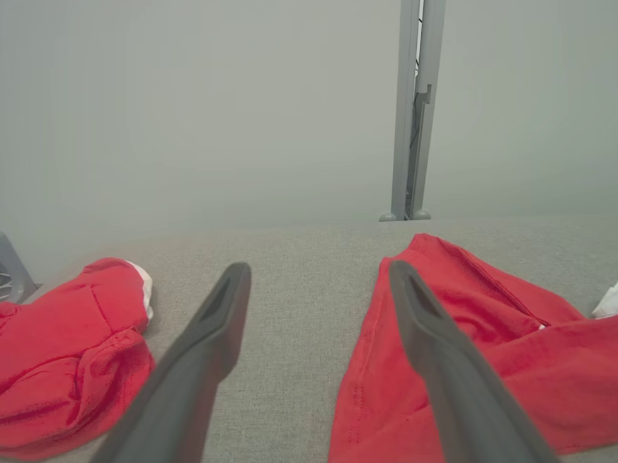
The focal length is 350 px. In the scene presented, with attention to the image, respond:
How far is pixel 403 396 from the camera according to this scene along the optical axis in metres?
0.22

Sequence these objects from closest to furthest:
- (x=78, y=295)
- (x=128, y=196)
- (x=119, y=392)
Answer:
(x=119, y=392) → (x=78, y=295) → (x=128, y=196)

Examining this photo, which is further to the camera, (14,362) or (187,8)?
(187,8)

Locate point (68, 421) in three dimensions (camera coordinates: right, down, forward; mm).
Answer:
(-149, 118, 219)

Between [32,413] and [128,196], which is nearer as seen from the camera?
[32,413]

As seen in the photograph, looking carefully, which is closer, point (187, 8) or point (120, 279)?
point (120, 279)

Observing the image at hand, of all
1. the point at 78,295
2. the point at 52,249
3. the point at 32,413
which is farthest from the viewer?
the point at 52,249

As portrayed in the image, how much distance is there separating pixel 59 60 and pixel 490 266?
772 mm

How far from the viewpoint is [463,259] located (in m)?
0.34

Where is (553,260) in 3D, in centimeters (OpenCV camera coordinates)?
(25.4, 3.1, 35.0)

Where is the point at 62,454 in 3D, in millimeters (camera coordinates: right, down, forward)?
(-159, 144, 227)

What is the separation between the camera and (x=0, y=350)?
0.869 feet

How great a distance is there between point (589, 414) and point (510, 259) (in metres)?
0.19

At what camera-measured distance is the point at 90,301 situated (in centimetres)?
30.6

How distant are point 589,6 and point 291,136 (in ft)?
1.82

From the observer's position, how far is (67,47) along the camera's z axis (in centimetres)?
61.5

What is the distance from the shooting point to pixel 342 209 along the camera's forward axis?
2.493ft

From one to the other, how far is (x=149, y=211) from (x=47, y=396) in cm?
61.5

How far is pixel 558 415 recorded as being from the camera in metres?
0.19

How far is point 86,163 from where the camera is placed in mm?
735

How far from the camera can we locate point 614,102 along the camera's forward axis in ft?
1.98

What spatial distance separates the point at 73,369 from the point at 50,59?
632mm

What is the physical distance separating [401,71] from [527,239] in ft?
1.23
